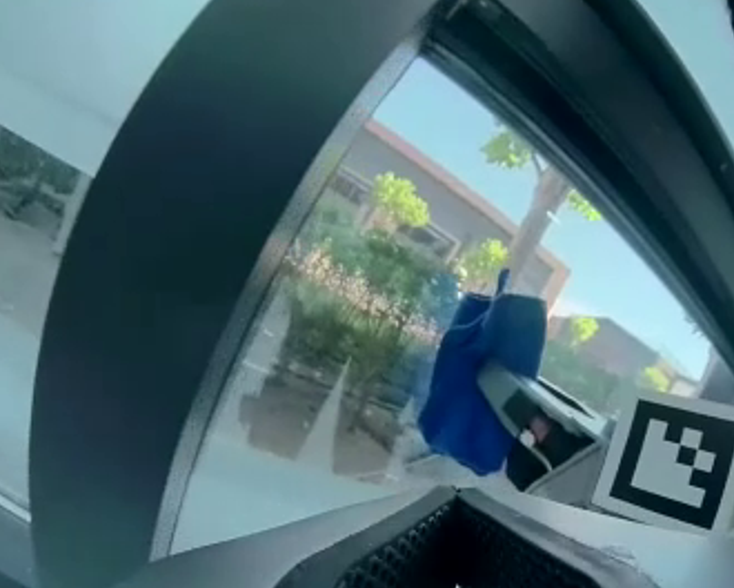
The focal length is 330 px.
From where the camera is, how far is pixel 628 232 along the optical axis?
0.980 feet

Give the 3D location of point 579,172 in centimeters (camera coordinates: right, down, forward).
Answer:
(19.4, -12.1, 27.0)

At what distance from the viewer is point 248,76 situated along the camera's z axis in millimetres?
118

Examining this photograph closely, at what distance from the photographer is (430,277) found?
0.297m

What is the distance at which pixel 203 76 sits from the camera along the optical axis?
11.7 cm

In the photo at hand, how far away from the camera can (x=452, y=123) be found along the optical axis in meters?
0.268

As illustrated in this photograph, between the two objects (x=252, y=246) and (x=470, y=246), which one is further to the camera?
(x=470, y=246)

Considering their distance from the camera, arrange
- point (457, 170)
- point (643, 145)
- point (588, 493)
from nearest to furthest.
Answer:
point (588, 493) → point (643, 145) → point (457, 170)

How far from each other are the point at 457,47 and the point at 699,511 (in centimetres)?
33.4

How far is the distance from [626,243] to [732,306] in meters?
0.168

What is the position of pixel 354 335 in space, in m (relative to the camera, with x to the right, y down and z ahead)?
(-0.011, 0.035, 0.292)

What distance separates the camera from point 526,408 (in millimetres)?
198

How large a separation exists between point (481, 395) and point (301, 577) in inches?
8.29

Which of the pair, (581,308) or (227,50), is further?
(581,308)

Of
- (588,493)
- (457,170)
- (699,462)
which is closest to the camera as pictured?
(699,462)

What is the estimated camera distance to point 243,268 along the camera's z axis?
0.448 ft

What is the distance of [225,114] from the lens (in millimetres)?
121

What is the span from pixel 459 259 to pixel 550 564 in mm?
269

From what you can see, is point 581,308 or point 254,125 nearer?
point 254,125

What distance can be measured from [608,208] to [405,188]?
215mm

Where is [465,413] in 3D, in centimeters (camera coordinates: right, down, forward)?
(7.5, 9.3, 24.3)

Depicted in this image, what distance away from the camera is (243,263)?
13.6cm

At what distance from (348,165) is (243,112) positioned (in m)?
0.151
